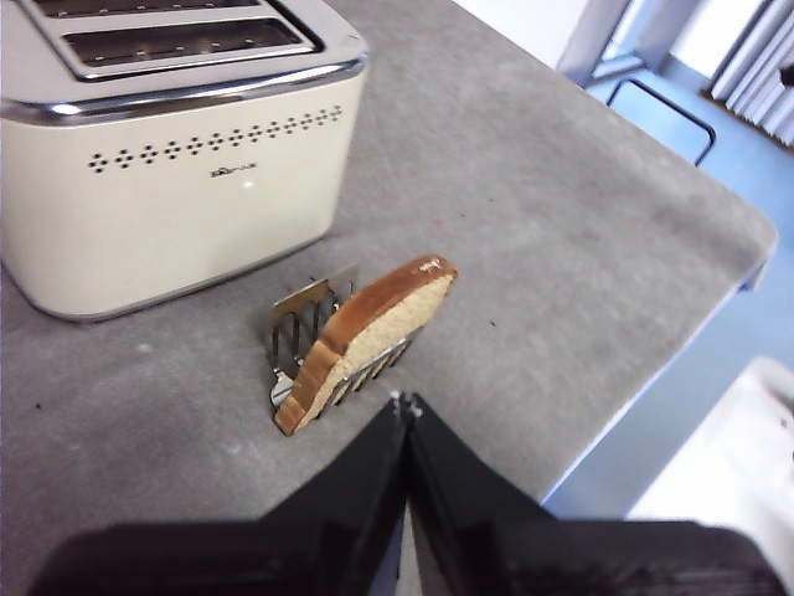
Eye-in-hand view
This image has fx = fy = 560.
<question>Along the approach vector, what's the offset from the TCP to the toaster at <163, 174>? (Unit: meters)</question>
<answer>0.222 meters</answer>
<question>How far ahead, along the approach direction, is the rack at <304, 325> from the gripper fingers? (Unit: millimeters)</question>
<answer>296 millimeters</answer>
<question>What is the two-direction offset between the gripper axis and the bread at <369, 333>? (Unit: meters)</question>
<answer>0.021 meters to the left, then 0.059 meters down</answer>
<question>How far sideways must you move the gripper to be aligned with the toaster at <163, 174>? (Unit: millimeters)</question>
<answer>143 millimeters to the left</answer>
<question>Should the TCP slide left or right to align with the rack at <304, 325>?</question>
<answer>left</answer>
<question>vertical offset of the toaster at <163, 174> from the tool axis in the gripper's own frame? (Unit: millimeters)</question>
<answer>24 millimeters up</answer>
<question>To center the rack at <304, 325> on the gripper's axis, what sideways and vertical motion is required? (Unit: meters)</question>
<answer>0.081 meters to the left, then 0.105 meters down</answer>
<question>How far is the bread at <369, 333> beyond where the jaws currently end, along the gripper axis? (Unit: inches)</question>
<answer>7.0 inches</answer>
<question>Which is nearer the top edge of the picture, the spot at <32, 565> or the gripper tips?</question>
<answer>the gripper tips</answer>
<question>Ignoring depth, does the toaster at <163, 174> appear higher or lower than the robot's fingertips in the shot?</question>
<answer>higher</answer>
